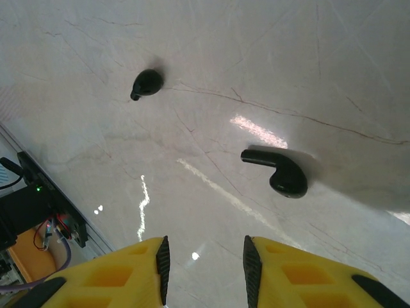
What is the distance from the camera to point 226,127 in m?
0.124

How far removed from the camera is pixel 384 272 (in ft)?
0.330

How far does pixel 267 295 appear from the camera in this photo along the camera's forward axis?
62 mm

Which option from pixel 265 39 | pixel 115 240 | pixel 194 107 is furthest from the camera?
pixel 115 240

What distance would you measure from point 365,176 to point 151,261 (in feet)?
0.263

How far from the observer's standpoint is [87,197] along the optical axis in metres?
0.304

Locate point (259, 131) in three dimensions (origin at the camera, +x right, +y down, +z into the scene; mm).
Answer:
(26, -11, 113)

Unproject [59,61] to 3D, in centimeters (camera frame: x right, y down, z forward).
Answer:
(-12.3, -8.0, 21.5)

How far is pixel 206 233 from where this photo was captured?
0.559ft

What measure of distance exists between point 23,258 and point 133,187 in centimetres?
61.2

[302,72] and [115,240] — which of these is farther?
[115,240]

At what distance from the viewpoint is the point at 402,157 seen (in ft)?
0.268

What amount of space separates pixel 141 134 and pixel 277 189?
10.6 cm

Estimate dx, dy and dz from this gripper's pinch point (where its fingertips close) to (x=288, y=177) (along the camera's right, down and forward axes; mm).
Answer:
(34, -26, 10)

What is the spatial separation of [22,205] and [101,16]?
0.323 m

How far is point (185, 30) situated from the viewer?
0.385 ft

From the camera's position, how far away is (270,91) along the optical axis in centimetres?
10.2

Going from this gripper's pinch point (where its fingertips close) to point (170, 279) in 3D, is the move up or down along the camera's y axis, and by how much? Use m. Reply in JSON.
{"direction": "down", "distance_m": 0.084}

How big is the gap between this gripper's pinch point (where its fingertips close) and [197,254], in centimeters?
10.5

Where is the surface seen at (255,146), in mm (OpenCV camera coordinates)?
(25, -4, 118)

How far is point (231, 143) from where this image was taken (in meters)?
0.126

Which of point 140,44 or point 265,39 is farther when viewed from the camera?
point 140,44

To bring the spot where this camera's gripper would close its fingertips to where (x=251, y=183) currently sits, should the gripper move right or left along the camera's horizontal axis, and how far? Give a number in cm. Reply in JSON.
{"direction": "right", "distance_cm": 2.3}

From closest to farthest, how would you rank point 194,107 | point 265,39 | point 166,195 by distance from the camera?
point 265,39 → point 194,107 → point 166,195

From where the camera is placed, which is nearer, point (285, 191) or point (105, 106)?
point (285, 191)

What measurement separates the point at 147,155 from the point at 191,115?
6.0cm
